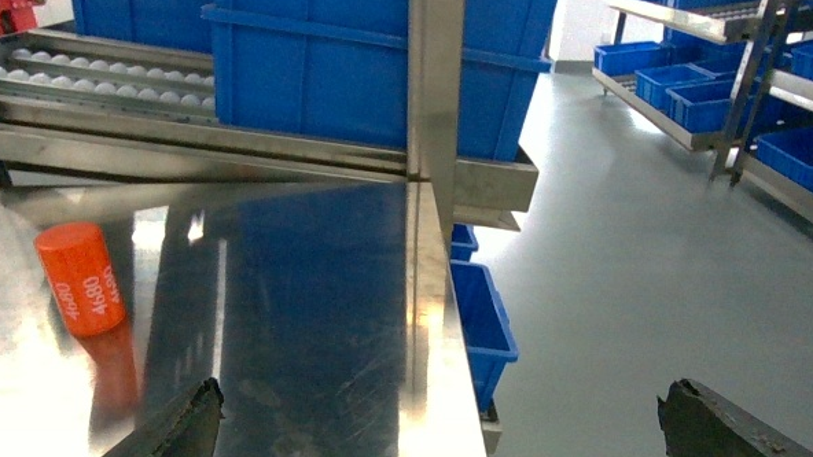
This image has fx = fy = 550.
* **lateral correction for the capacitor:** left
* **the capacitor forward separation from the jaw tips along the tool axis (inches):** 11.3
